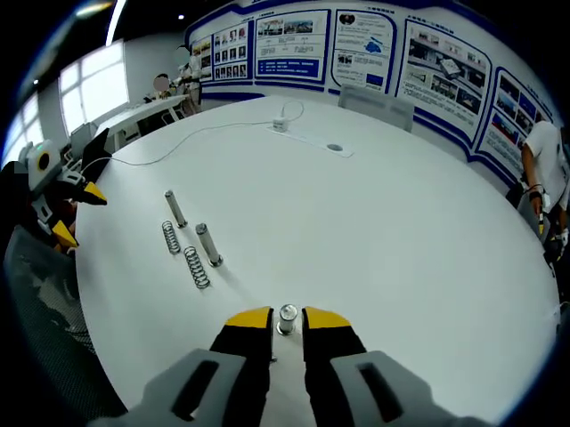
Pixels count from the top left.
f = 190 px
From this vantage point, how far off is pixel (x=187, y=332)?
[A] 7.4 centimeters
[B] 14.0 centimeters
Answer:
[B]
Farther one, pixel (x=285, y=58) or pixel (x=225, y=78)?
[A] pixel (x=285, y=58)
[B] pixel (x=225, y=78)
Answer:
[B]
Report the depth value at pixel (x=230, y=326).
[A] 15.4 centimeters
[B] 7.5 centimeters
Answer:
[B]
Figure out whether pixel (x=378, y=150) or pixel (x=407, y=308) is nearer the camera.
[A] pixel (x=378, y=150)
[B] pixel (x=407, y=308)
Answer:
[B]
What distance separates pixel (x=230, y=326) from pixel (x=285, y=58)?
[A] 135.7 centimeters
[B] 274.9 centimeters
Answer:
[B]
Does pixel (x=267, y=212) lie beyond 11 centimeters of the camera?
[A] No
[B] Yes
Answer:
[B]
